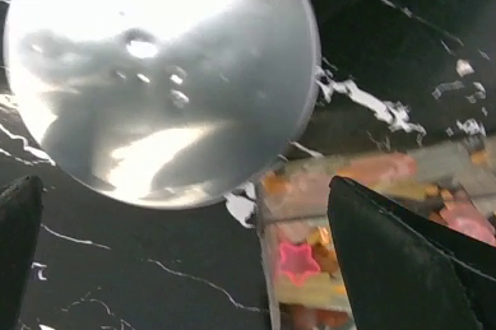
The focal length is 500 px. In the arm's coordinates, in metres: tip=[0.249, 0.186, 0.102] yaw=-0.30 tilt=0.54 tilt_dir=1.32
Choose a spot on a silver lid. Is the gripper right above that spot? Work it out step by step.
Silver lid: pixel (162, 42)
Going straight down, the gripper lands at: (182, 188)
Error right in the picture ~ -0.004 m
Error up in the picture ~ 0.044 m
Picture right, in the arm's axes = (cos(yaw), sin(yaw)) = (cos(-0.30), sin(-0.30)) = (0.955, -0.296)
Picture up, in the arm's axes = (-sin(yaw), cos(yaw)) = (0.296, 0.955)
Move = error right * picture right + error up * picture up = -0.004 * (0.955, -0.296) + 0.044 * (0.296, 0.955) = (0.009, 0.043) m
New position = tip + move = (0.249, 0.186) + (0.009, 0.043) = (0.258, 0.229) m
Length of the move = sqrt(0.009**2 + 0.043**2) = 0.044 m
Lined up (within 0.02 m)? 0.044 >= 0.02, so no
